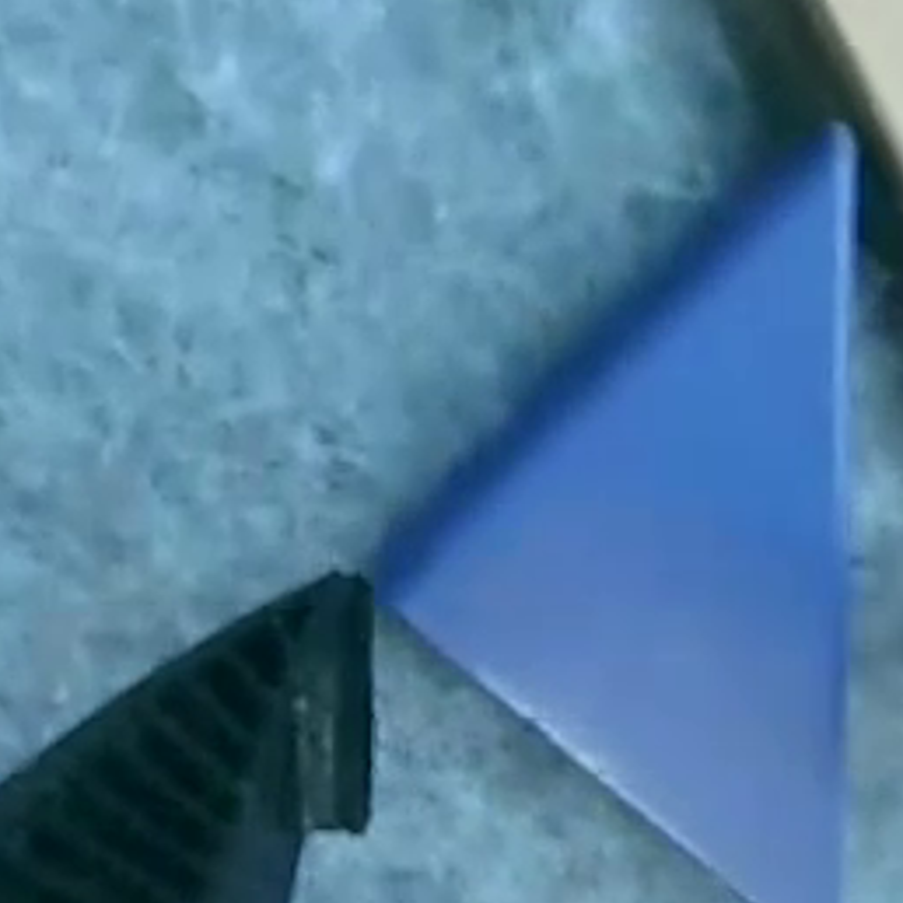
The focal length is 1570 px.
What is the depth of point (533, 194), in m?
0.112
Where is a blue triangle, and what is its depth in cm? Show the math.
Pixel: (628, 568)
Edges: (397, 539), (845, 546)
Span in pixels = √((845 − 397)² + (546 − 539)²) = 448 px
Physical span ≈ 3.2 cm
Distance = focal length × physical span ÷ span in pixels = 1570 × 3.2 ÷ 448 = 11.2 cm
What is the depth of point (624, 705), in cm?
11.5
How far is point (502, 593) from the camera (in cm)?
11.3
